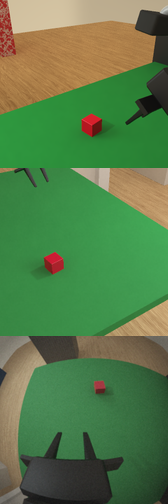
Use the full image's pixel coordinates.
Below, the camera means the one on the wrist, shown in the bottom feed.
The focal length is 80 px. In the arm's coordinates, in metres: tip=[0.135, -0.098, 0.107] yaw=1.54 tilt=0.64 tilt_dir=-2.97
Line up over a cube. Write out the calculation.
Cube: at (99, 387)
Spot straight below the gripper: (82, 432)
Error right in the image ≈ 0.068 m
Error up in the image ≈ 0.156 m
Image right, in the arm's axes = (cos(yaw), sin(yaw)) = (cos(1.54), sin(1.54)) = (0.031, 1.000)
Image up, in the arm's axes = (-sin(yaw), cos(yaw)) = (-1.000, 0.031)
Move = error right × image right + error up × image up = 0.068 × (0.031, 1.000) + 0.156 × (-1.000, 0.031) = (-0.154, 0.073) m
New position = tip + move = (0.135, -0.098) + (-0.154, 0.073) = (-0.019, -0.025) m
Distance to move = √((-0.154)² + 0.073²) = 0.170 m
Lined up already (within 0.02 m)? 0.170 ≥ 0.02, so no
